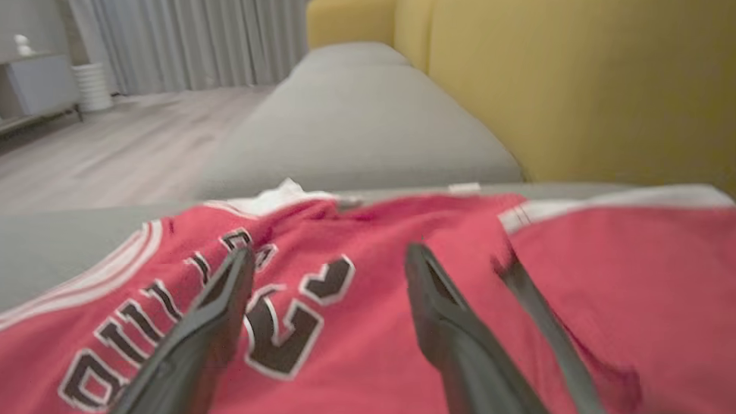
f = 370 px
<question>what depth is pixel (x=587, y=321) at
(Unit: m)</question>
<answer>0.207 m</answer>
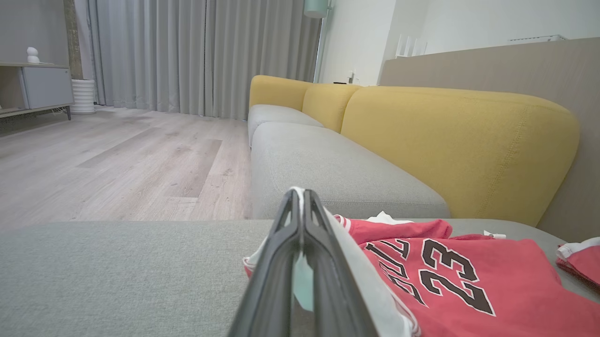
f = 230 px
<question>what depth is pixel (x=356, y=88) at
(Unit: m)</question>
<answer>1.599 m</answer>
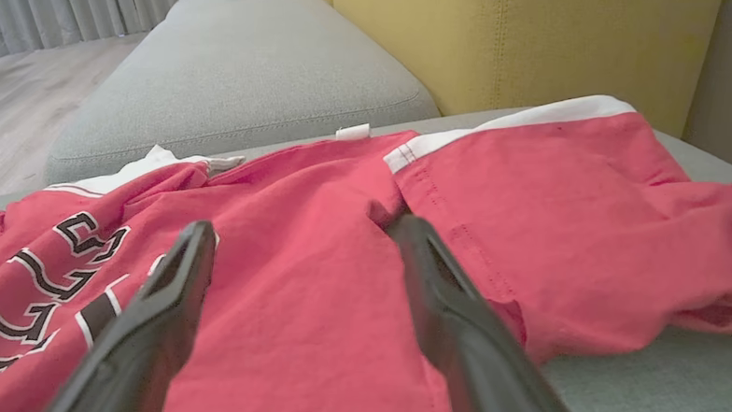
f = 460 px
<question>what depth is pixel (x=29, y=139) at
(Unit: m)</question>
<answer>1.518 m</answer>
